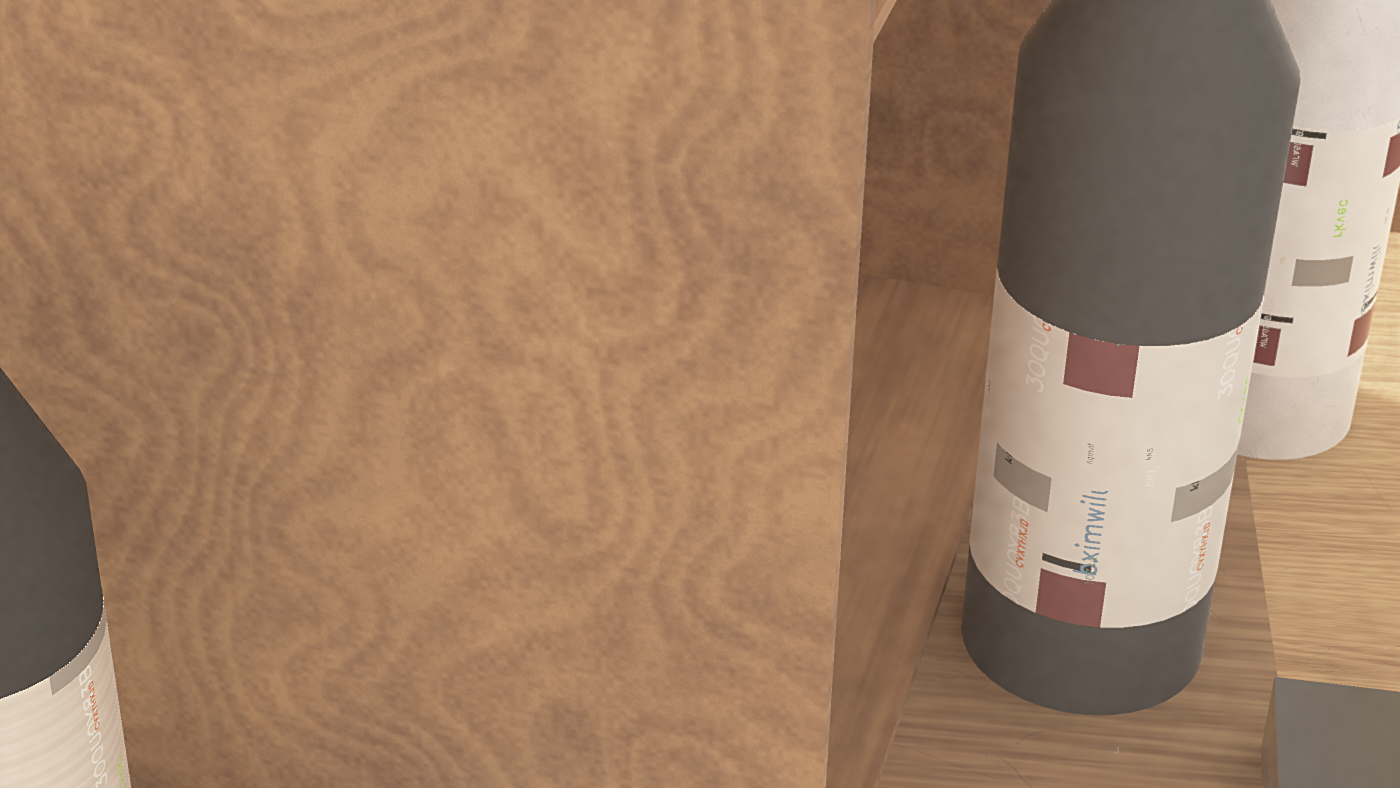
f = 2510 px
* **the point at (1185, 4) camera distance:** 0.749 m
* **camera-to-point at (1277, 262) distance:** 0.965 m
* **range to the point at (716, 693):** 0.720 m
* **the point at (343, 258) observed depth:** 0.674 m
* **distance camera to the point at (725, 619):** 0.704 m
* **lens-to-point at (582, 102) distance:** 0.626 m
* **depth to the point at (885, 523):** 0.965 m
